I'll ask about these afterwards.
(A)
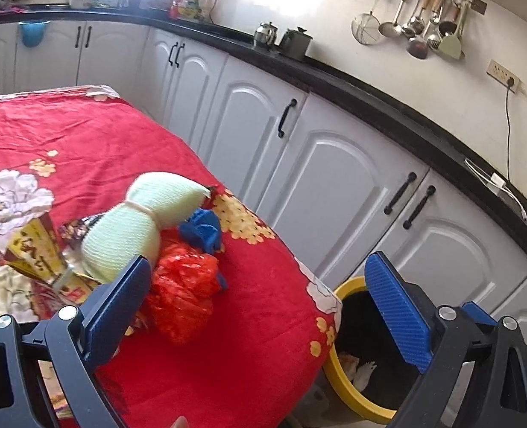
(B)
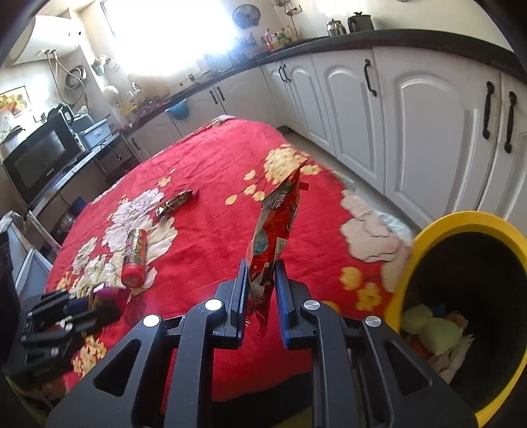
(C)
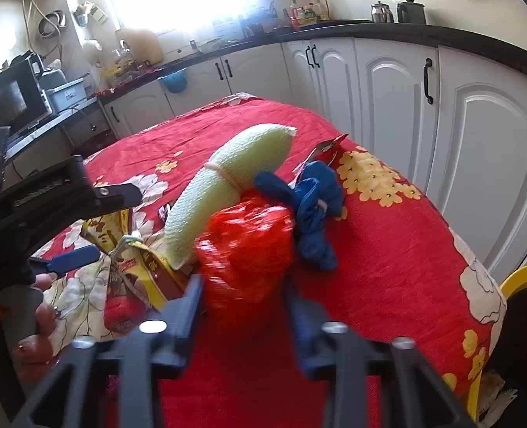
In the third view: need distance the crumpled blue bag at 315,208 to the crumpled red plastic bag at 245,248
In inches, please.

My estimate is 3.3 inches.

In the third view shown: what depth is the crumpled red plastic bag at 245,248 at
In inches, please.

The camera is 4.2 inches from the crumpled red plastic bag at 245,248.

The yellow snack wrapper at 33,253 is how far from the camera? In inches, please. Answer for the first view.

That's 5.5 inches.

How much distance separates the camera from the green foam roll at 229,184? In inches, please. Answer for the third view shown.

The depth is 6.3 inches.

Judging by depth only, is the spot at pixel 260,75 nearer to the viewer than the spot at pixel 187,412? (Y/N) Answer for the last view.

N

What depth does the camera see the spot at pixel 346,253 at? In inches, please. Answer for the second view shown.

About 5.9 inches.

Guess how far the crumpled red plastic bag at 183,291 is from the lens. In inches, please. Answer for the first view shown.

That's 7.0 inches.

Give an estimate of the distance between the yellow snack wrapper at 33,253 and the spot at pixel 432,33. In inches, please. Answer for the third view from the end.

My estimate is 52.6 inches.

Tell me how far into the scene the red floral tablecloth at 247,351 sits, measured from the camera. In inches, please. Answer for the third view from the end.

Roughly 8.5 inches.

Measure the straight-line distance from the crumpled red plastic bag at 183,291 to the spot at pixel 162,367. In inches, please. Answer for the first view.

roughly 2.9 inches

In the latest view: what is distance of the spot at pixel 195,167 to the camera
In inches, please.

It's 12.4 inches away.

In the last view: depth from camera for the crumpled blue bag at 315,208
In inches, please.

Approximately 6.8 inches.

